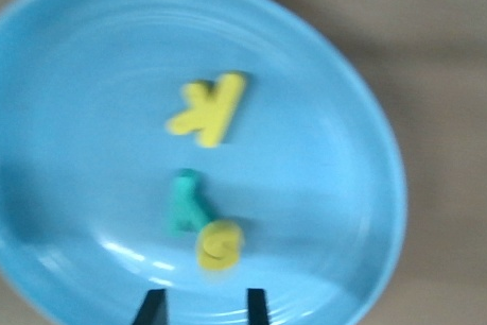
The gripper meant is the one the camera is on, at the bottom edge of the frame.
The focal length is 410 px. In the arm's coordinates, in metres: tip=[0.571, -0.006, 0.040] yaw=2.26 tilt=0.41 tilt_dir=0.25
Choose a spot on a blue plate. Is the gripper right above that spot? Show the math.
Blue plate: pixel (17, 109)
Spot straight below the gripper: (222, 261)
Gap right in the picture ≈ -0.089 m
Gap up in the picture ≈ 0.071 m
Picture right, in the arm's axes = (cos(yaw), sin(yaw)) = (cos(2.26), sin(2.26)) = (-0.636, 0.772)
Picture up, in the arm's axes = (-sin(yaw), cos(yaw)) = (-0.772, -0.636)
Move = gap right * picture right + gap up * picture up = -0.089 * (-0.636, 0.772) + 0.071 * (-0.772, -0.636) = (0.002, -0.114) m
Target = tip + move = (0.571, -0.006) + (0.002, -0.114) = (0.573, -0.120) m
Distance to move = sqrt(0.002^2 + (-0.114)^2) = 0.114 m
Lined up (within 0.02 m)? 0.114 >= 0.02, so no
